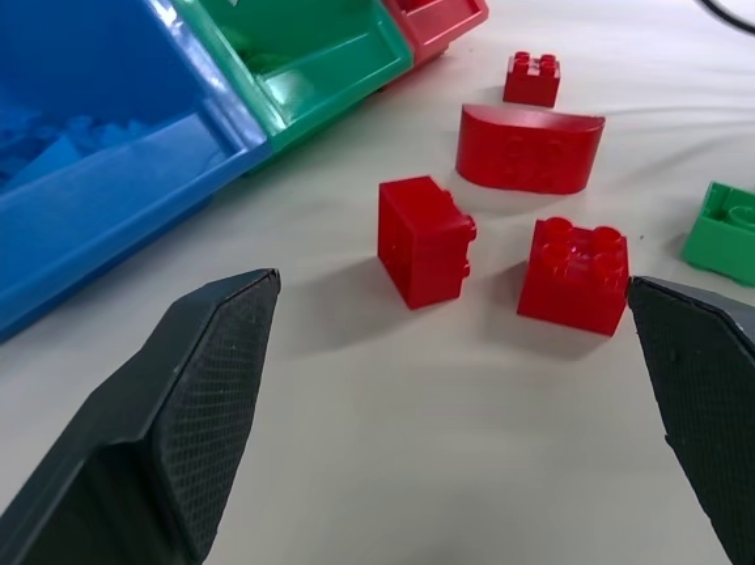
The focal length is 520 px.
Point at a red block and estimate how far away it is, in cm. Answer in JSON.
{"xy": [425, 236], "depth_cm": 15.6}
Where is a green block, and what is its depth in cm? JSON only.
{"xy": [742, 239], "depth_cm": 17.9}
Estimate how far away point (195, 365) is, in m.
0.065
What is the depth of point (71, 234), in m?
0.137
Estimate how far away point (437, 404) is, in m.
0.143
